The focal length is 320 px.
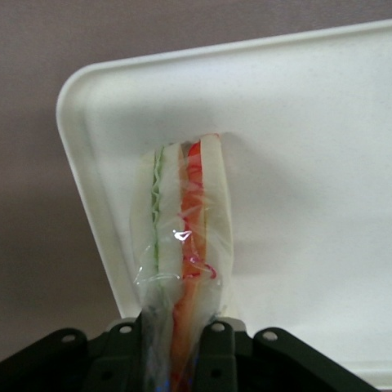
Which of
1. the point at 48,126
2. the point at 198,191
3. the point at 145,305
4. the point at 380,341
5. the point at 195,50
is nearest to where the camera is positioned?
the point at 145,305

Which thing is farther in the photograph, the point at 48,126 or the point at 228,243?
the point at 48,126

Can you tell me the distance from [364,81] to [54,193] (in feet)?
0.693

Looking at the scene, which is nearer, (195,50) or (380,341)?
(195,50)

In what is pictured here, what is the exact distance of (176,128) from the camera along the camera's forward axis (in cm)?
19.6

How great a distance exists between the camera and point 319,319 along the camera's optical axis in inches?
9.29

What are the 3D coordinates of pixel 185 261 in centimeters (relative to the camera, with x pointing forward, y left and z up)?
(13.2, 0.4, -2.7)

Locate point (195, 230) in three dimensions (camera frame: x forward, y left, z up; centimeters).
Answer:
(14.0, 0.0, -1.5)

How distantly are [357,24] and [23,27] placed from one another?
7.30 inches

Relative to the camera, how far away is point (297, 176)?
0.640 ft

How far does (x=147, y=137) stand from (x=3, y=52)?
97 millimetres

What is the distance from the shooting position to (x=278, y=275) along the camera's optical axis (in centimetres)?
22.6

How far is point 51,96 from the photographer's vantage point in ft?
0.666

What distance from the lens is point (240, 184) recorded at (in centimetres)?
20.3

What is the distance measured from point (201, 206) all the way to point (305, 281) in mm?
124

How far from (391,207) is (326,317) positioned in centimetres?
9.9

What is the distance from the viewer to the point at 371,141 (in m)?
0.179

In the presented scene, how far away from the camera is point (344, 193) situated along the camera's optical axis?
195 mm

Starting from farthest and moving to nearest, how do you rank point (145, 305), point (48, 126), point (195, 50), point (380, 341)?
point (380, 341), point (48, 126), point (195, 50), point (145, 305)

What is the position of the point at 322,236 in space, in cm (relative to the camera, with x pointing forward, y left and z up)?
(20.8, -8.6, -2.7)

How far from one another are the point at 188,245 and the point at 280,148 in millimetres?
92

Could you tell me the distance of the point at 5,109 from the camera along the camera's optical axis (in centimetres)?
21.2

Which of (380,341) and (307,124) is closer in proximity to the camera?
(307,124)
